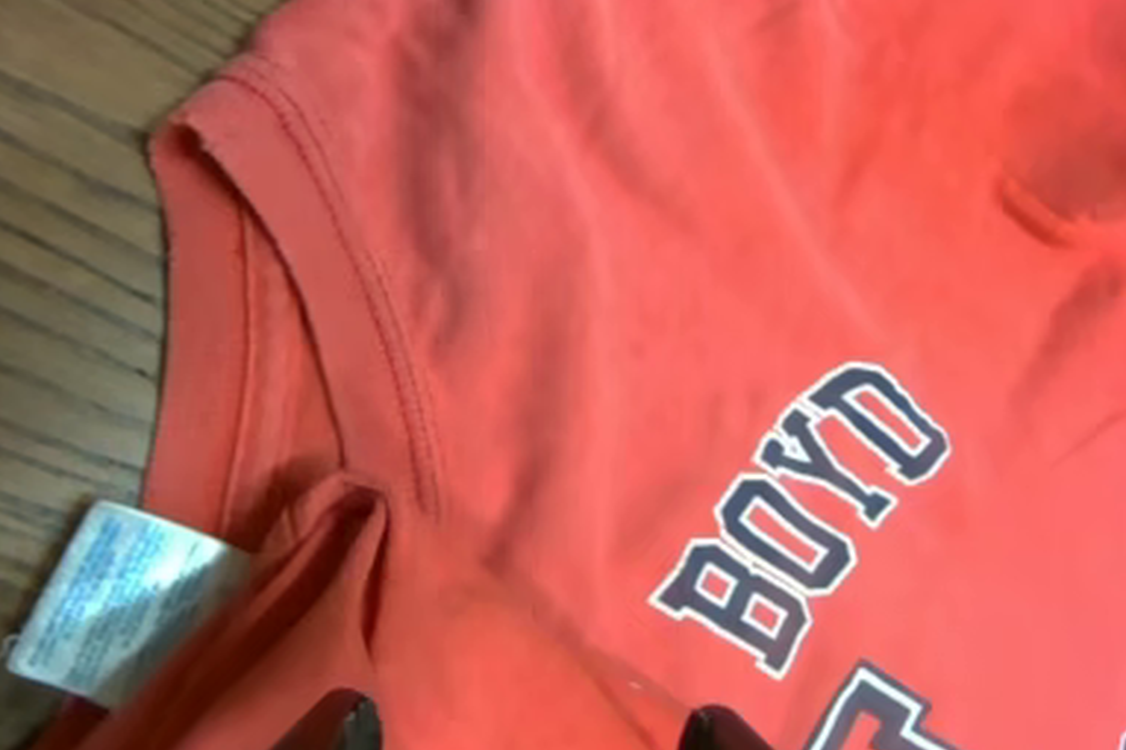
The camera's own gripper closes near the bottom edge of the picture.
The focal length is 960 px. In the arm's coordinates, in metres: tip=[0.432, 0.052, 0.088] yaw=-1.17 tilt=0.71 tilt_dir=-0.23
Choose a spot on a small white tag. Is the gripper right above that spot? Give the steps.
Small white tag: at (151, 575)
Spot straight below the gripper: (308, 633)
Offset right in the picture ≈ -0.027 m
Offset up in the picture ≈ 0.010 m
Picture right, in the arm's axes = (cos(yaw), sin(yaw)) = (cos(-1.17), sin(-1.17)) = (0.390, -0.921)
Picture up, in the arm's axes = (-sin(yaw), cos(yaw)) = (0.921, 0.390)
Move = offset right × picture right + offset up × picture up = -0.027 × (0.390, -0.921) + 0.010 × (0.921, 0.390) = (-0.001, 0.029) m
Target = tip + move = (0.432, 0.052) + (-0.001, 0.029) = (0.431, 0.081) m
Distance to move = √((-0.001)² + 0.029²) = 0.029 m
Lined up (within 0.02 m)? 0.029 ≥ 0.02, so no
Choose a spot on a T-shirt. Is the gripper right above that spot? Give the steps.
T-shirt: at (704, 260)
Spot straight below the gripper: (308, 633)
Offset right in the picture ≈ 0.096 m
Offset up in the picture ≈ 0.082 m
Picture right, in the arm's axes = (cos(yaw), sin(yaw)) = (cos(-1.17), sin(-1.17)) = (0.390, -0.921)
Picture up, in the arm's axes = (-sin(yaw), cos(yaw)) = (0.921, 0.390)
Move = offset right × picture right + offset up × picture up = 0.096 × (0.390, -0.921) + 0.082 × (0.921, 0.390) = (0.113, -0.056) m
Target = tip + move = (0.432, 0.052) + (0.113, -0.056) = (0.545, -0.004) m
Distance to move = √(0.113² + (-0.056)²) = 0.126 m
Lined up (within 0.02 m)? 0.126 ≥ 0.02, so no
